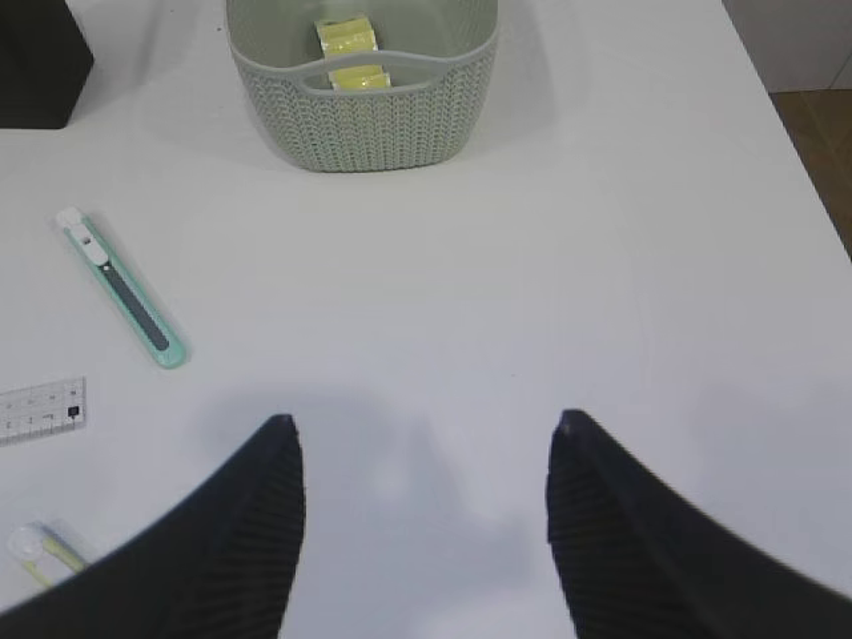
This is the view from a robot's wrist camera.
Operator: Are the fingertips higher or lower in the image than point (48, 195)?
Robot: Lower
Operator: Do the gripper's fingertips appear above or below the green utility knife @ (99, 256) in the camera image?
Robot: Below
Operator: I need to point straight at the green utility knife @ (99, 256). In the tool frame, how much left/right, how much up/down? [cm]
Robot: Left 17.7 centimetres and down 6.0 centimetres
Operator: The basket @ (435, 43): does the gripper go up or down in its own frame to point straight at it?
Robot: Up
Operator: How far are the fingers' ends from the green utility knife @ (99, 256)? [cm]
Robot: 31.4 centimetres
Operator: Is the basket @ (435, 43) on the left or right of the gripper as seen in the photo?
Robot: Right
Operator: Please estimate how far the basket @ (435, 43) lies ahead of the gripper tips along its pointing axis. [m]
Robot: 0.424 metres
